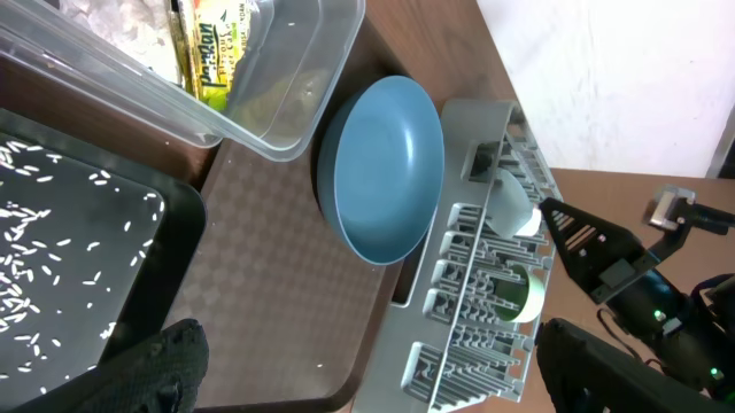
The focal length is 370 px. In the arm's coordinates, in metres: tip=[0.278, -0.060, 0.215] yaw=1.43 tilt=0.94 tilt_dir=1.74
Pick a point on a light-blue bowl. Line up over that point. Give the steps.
Light-blue bowl: pixel (381, 155)
Spot straight below the gripper: (83, 214)
Error right in the picture ≈ 0.299 m
Error up in the picture ≈ 0.022 m
Picture right, in the arm's axes = (cos(yaw), sin(yaw)) = (cos(1.43), sin(1.43)) = (0.140, 0.990)
Picture up, in the arm's axes = (-sin(yaw), cos(yaw)) = (-0.990, 0.140)
Move = error right × picture right + error up × picture up = 0.299 × (0.140, 0.990) + 0.022 × (-0.990, 0.140) = (0.020, 0.299) m
Goal = tip + move = (0.278, -0.060) + (0.020, 0.299) = (0.298, 0.239) m
Length of the move = √(0.020² + 0.299²) = 0.300 m
Lined up before moving (within 0.02 m)? 0.300 ≥ 0.02, so no
